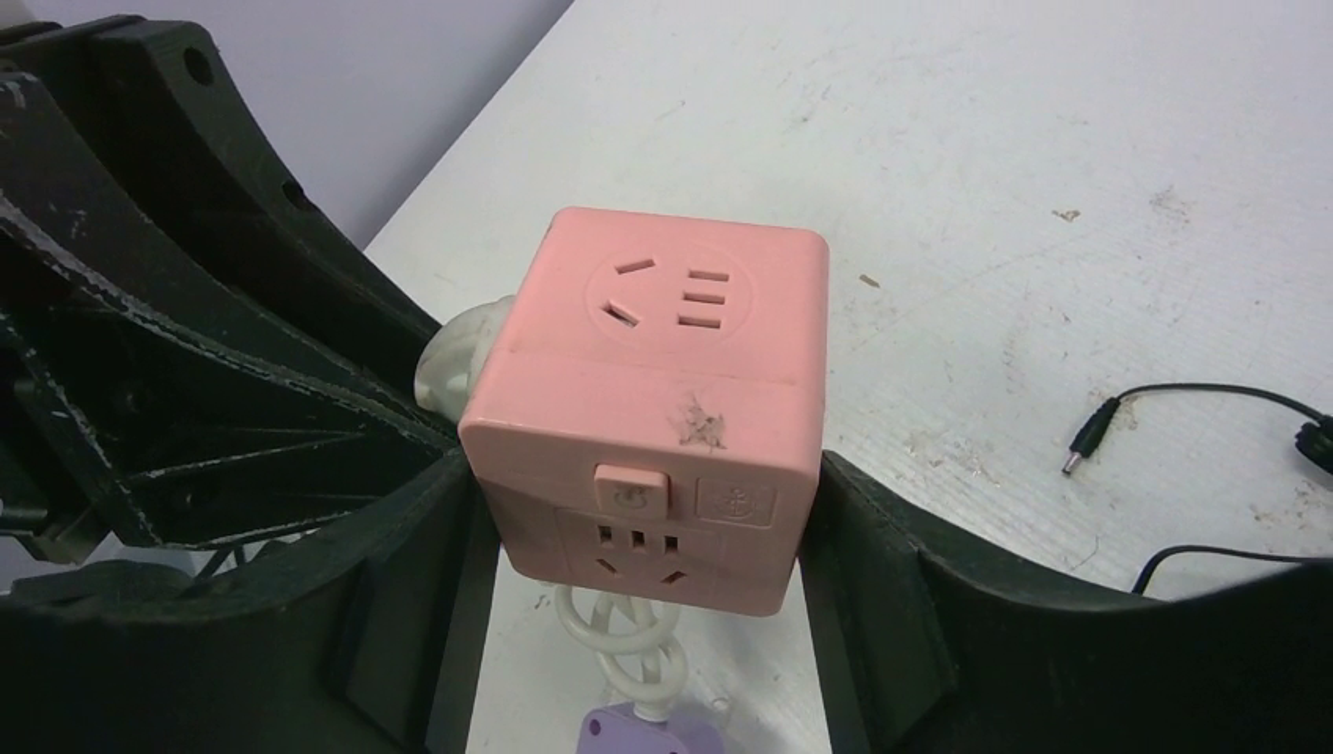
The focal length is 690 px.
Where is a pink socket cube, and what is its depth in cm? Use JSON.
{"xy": [640, 428], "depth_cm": 10.7}
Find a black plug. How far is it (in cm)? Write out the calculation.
Pixel: (1090, 435)
Edge pixels: (1063, 472), (1118, 399)
Apparent size = √((1118 − 1063)² + (472 − 399)²) = 91 px
Real size ≈ 3.6 cm
Distance from the camera = focal length × real size / apparent size = 690 × 3.6 / 91 = 27.3 cm
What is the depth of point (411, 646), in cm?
9.1
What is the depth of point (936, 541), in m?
0.089
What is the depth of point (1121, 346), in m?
0.280
